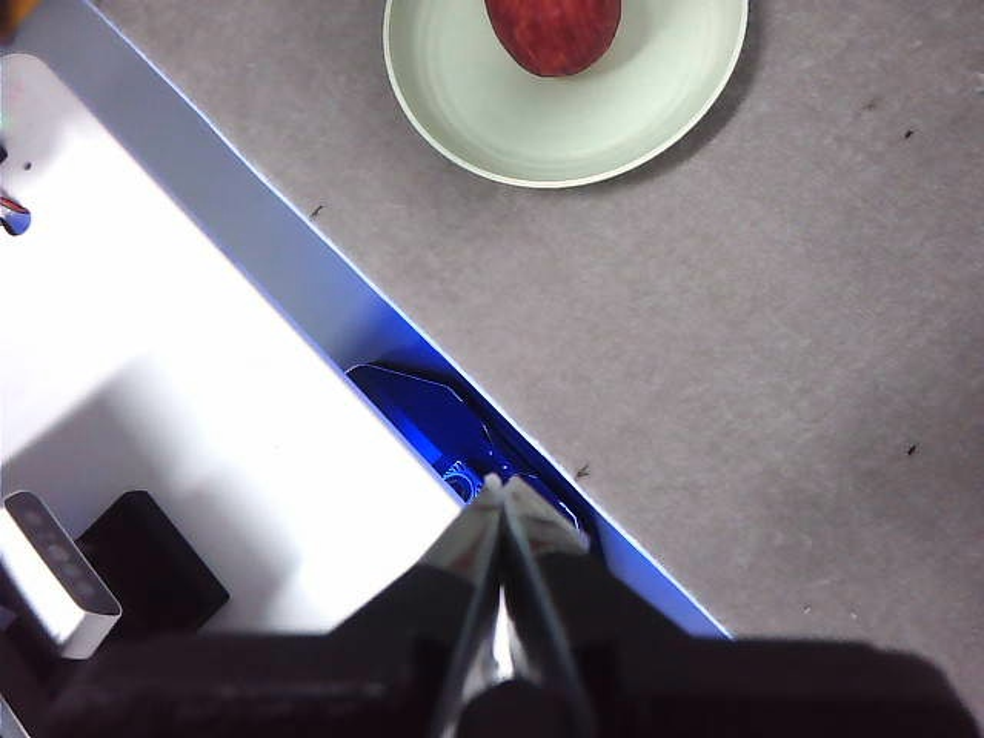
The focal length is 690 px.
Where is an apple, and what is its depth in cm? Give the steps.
Location: (555, 37)
Endpoints: (498, 38), (612, 38)
Apparent span = 612 - 498 = 114 px
True span ~ 6.0 cm
Depth = focal length * true span / apparent span = 690 * 6.0 / 114 = 36.3 cm
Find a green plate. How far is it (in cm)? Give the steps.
Location: (525, 129)
Endpoints: (395, 93), (718, 93)
Apparent span = 718 - 395 = 323 px
True span ~ 17.7 cm
Depth = focal length * true span / apparent span = 690 * 17.7 / 323 = 37.8 cm
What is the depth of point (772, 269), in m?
0.371
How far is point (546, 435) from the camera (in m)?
0.378
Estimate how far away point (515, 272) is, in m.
0.394
